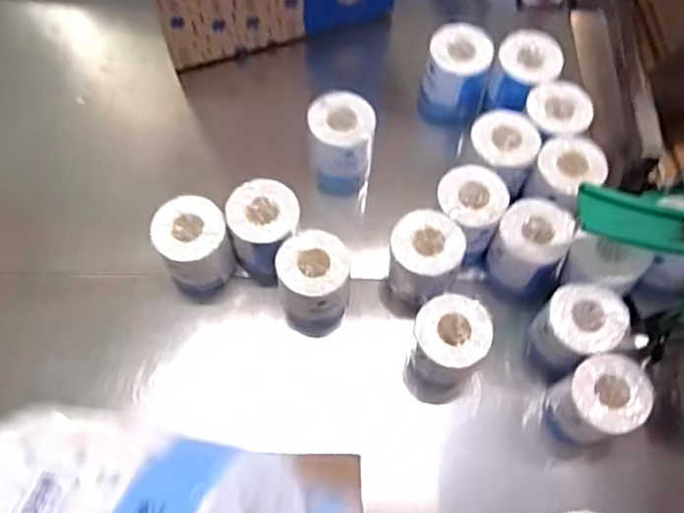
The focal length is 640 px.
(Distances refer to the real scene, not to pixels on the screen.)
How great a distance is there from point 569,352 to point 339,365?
1.130ft

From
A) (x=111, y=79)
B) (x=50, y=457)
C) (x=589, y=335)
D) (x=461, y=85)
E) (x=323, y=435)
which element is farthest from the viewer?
(x=111, y=79)

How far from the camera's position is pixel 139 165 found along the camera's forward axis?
1321 mm

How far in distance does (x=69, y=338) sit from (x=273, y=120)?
1.817 feet

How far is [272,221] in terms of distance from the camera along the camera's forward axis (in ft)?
2.899

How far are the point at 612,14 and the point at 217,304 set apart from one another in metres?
0.787

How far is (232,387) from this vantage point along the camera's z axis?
94.0 centimetres

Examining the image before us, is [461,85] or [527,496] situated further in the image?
[461,85]

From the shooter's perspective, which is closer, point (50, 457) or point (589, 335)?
point (50, 457)

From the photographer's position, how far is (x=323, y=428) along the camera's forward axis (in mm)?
954

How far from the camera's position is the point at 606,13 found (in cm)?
109.0

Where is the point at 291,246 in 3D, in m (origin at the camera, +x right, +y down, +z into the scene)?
(-0.068, -0.011, 0.868)

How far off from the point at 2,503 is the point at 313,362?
0.778m

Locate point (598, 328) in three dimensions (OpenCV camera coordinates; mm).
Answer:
(332, 95, 828)

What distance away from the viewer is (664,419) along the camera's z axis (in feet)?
3.031

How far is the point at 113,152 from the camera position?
1.285m

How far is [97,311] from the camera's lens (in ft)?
3.328

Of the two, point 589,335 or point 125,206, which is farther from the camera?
point 125,206

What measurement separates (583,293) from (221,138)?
28.30 inches

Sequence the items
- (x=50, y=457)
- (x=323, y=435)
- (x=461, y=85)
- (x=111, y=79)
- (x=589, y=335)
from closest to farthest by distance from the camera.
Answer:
(x=50, y=457), (x=589, y=335), (x=323, y=435), (x=461, y=85), (x=111, y=79)

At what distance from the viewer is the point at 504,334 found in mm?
1034

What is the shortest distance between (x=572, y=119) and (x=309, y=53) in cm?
48.8

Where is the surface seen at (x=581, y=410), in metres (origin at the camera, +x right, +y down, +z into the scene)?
(0.298, 0.193, 0.789)
